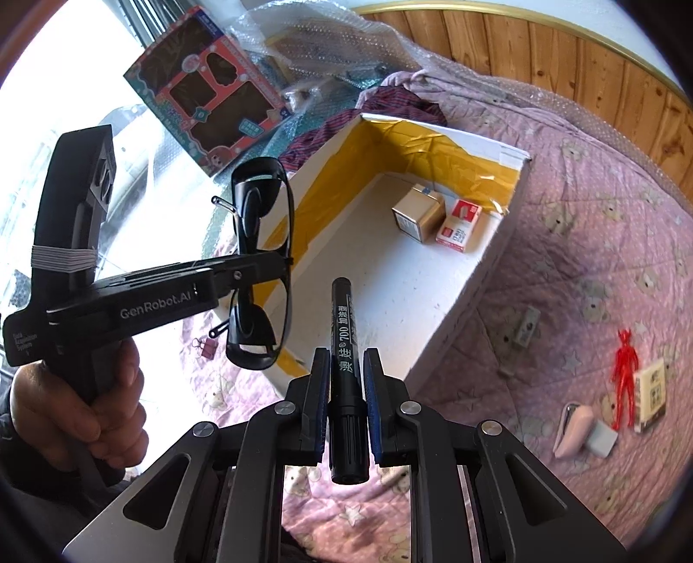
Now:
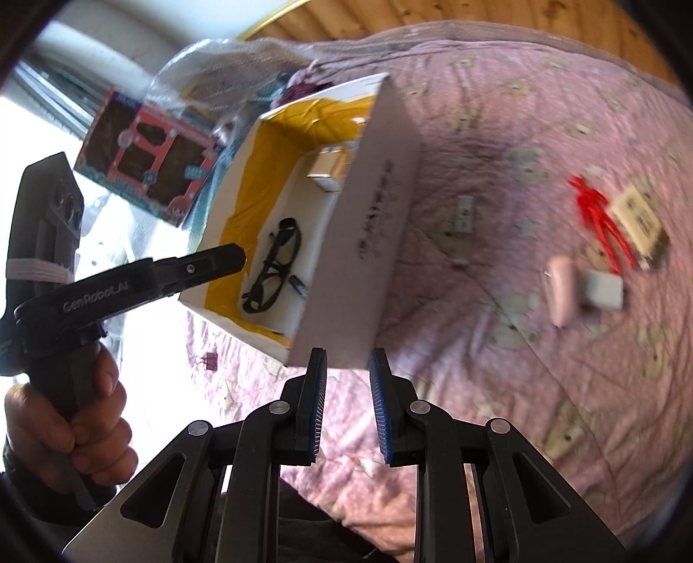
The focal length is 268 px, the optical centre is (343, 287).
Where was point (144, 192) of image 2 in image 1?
[189, 128]
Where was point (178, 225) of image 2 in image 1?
[211, 175]
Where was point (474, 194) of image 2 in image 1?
[542, 309]
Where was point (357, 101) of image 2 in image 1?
[481, 159]
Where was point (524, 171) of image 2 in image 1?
[590, 305]
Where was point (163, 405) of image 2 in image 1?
hidden
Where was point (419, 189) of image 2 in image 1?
[496, 277]
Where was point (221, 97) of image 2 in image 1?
[308, 61]
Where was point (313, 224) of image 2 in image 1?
[375, 261]
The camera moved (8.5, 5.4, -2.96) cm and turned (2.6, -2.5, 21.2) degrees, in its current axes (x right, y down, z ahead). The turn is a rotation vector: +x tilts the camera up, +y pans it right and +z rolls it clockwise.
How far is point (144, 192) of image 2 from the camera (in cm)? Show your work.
Same point in image 1: (189, 128)
Lens distortion: too large to triangulate
Estimated depth ≈ 60.4 cm
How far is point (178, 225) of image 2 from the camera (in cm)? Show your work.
Same point in image 1: (211, 175)
Lens distortion: too large to triangulate
Estimated depth ≈ 69.6 cm
